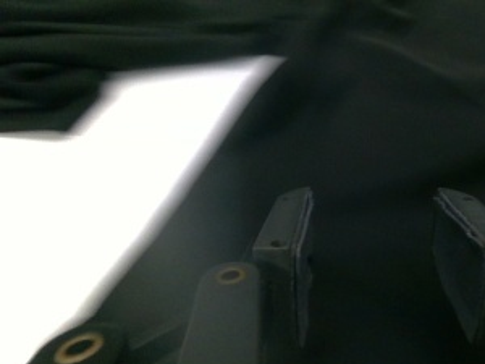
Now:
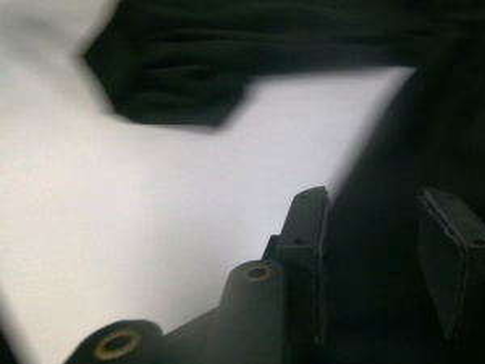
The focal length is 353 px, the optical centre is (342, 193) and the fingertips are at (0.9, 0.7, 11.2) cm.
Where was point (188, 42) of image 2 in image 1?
[25, 37]
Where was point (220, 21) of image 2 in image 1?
[63, 13]
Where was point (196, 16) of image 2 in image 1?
[32, 7]
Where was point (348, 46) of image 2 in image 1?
[209, 35]
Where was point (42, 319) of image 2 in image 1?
out of view
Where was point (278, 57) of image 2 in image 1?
[135, 50]
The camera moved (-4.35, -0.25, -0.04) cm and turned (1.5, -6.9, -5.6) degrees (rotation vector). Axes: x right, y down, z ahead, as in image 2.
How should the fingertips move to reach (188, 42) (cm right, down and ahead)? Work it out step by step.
Same point in image 1: (25, 37)
Lens distortion: small
Without the rotation = (25, 37) rotated by (-1.5, 6.9, 5.6) degrees = (112, 36)
Parallax in x = 112 - 188 = -76 px
Pixels from centre = 112 - 342 = -230 px
Depth = (focal length × move right - pixels from centre × move ahead) / parallax = (353 × (-4.35) - (-230) × (-0.04)) / (-76) = (-1535.55 - 9.2) / (-76) = -1544.75 / (-76) = 20.3 cm
Right of the camera = (x - centre x) × depth / focal length = (188 - 342) × 20.3 / 353 = -8.9 cm
Down from the camera = (y - centre y) × depth / focal length = (42 - 193) × 20.3 / 353 = -8.7 cm
Offset = (right, down, depth) - fingertips = (-8.9, -8.7, 20.3) - (0.9, 0.7, 11.2) = (-9.8, -9.4, 9.1) cm
Would closing now pinch that exact spot? no
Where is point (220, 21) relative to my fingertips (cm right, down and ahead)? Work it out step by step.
Same point in image 1: (63, 13)
Lens distortion: small
Without the rotation = (63, 13) rotated by (-1.5, 6.9, 5.6) degrees = (145, 16)
Parallax in x = 145 - 220 = -75 px
Pixels from centre = 145 - 342 = -197 px
Depth = (focal length × move right - pixels from centre × move ahead) / parallax = (353 × (-4.35) - (-197) × (-0.04)) / (-75) = (-1535.55 - 7.88) / (-75) = -1543.43 / (-75) = 20.6 cm
Right of the camera = (x - centre x) × depth / focal length = (220 - 342) × 20.6 / 353 = -7.1 cm
Down from the camera = (y - centre y) × depth / focal length = (21 - 193) × 20.6 / 353 = -10.0 cm
Offset = (right, down, depth) - fingertips = (-7.1, -10.0, 20.6) - (0.9, 0.7, 11.2) = (-8.0, -10.7, 9.4) cm
Would closing now pinch that exact spot? no
